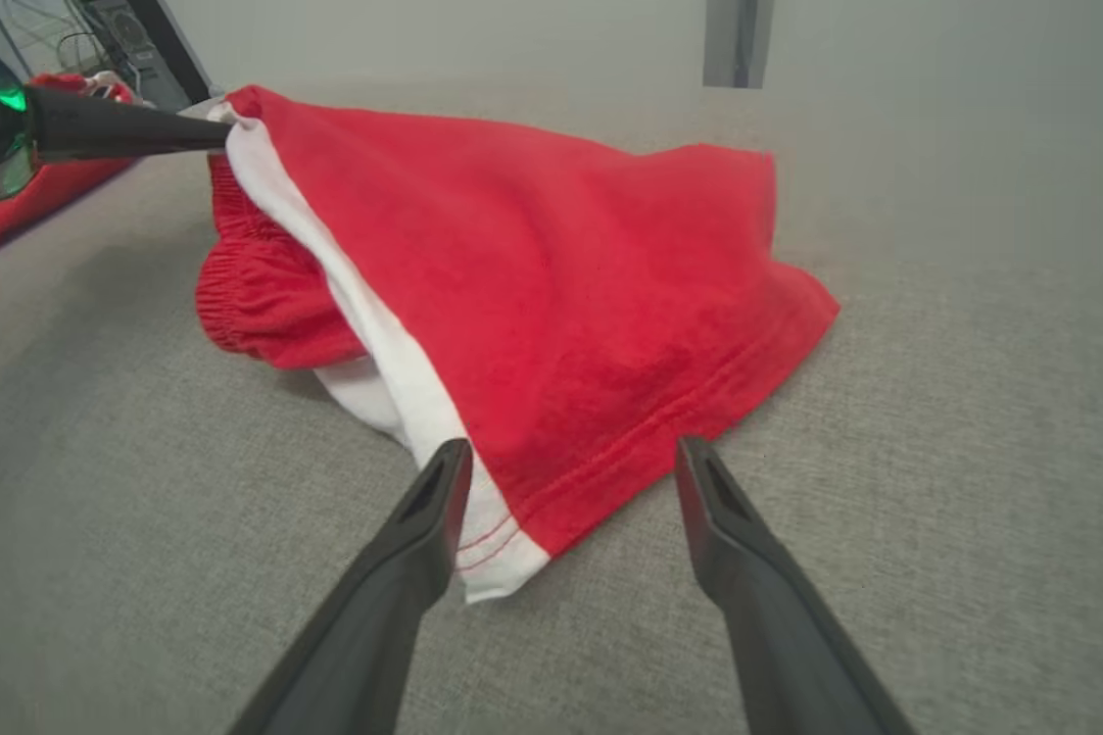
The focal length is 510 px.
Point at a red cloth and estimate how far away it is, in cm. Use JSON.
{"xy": [547, 265], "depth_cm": 16.7}
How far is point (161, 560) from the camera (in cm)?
17.5
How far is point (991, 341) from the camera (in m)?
0.169
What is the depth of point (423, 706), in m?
0.134
